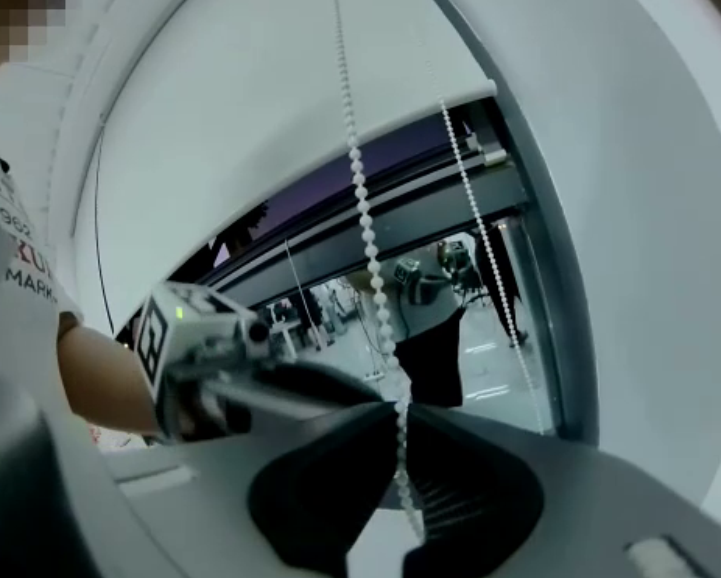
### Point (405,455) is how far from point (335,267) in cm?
37

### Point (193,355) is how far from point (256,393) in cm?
5

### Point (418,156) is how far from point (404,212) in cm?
10

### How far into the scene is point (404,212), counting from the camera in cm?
37

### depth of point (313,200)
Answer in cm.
44

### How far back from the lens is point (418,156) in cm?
34

